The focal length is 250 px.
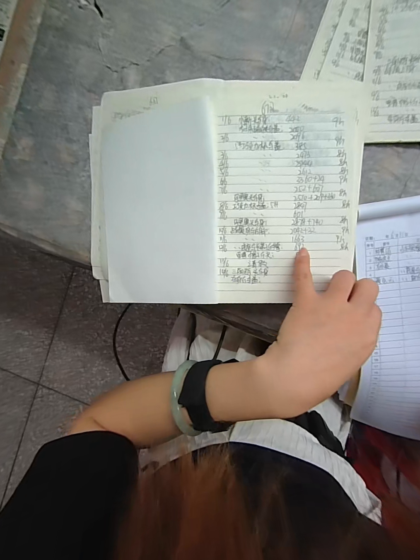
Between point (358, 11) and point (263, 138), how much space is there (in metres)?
0.172

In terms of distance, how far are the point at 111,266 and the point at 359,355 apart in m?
0.257

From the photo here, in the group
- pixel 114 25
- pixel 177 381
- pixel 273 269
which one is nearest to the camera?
pixel 177 381

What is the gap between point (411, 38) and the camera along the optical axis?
0.244m

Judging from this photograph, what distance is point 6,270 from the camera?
3.867ft

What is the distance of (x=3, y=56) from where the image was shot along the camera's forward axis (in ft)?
0.941

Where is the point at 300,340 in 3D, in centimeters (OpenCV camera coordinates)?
(6.7, 4.5, 18.1)

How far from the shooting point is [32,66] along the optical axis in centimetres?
28.3

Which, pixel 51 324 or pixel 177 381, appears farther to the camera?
pixel 51 324

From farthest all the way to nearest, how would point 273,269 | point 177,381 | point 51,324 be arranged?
point 51,324 > point 273,269 > point 177,381

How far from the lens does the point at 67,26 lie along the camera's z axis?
0.277 metres

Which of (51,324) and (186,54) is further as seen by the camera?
(51,324)

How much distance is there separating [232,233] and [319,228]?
0.085 metres

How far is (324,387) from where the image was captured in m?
0.173

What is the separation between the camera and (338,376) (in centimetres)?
17.8

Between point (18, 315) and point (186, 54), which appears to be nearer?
point (186, 54)

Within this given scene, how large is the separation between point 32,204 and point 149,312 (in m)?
0.856

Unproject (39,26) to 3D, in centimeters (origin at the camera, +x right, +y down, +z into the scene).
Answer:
(-19.3, -28.8, 27.9)

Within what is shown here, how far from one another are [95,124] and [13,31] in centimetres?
14.6

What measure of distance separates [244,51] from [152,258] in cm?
24.6

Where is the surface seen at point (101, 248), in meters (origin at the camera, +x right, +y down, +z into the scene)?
(-0.127, -0.037, 0.287)

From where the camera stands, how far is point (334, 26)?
256mm

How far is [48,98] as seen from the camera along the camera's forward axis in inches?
11.09
